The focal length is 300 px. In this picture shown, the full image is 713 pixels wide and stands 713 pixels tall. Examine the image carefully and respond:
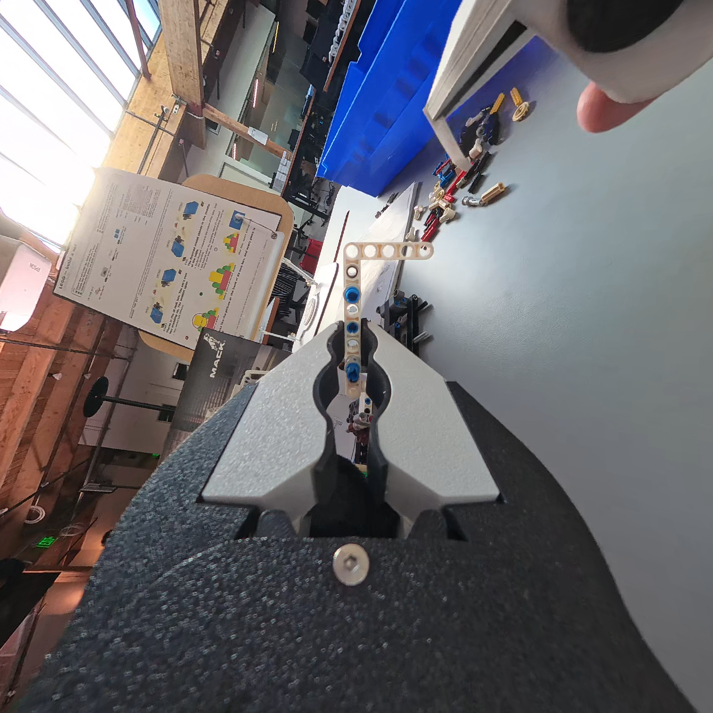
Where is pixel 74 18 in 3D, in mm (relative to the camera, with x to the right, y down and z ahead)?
(-4521, -5421, 4801)

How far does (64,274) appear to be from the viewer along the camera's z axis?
0.62 meters

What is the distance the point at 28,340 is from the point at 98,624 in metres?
6.35

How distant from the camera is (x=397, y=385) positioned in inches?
3.76

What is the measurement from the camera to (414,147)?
1.255 feet

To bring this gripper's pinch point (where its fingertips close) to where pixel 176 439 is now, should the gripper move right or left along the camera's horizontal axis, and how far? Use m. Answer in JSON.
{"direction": "left", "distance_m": 0.255}

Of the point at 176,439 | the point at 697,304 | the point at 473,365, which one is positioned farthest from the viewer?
the point at 176,439

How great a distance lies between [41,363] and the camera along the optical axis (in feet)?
14.65

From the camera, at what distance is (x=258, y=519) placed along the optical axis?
0.06 meters

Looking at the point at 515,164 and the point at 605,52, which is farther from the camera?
the point at 515,164

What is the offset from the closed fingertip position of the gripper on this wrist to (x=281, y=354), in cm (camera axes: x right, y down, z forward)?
(-12.0, 1.1, 32.9)

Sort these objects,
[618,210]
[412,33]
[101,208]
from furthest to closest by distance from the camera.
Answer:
[101,208] → [412,33] → [618,210]

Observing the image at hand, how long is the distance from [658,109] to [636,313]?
10.4cm

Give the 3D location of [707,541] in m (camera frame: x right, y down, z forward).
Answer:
(0.111, 0.058, 0.094)

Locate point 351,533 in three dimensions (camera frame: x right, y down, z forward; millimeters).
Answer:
(-1, 52, 89)

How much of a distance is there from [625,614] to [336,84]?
5.69 meters

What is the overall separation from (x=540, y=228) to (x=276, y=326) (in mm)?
1849

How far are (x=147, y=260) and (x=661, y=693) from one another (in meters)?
0.73

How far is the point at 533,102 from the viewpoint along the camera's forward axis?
22.3cm

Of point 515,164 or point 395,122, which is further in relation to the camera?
point 395,122

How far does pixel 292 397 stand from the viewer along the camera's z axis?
0.298ft

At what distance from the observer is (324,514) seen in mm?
90

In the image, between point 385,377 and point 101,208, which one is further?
point 101,208

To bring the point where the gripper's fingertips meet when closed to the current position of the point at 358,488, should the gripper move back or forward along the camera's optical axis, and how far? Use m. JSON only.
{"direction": "back", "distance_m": 0.058}

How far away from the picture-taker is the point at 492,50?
0.330 ft

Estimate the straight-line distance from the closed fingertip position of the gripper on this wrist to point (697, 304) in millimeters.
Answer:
134

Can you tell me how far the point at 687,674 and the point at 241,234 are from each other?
0.64 m
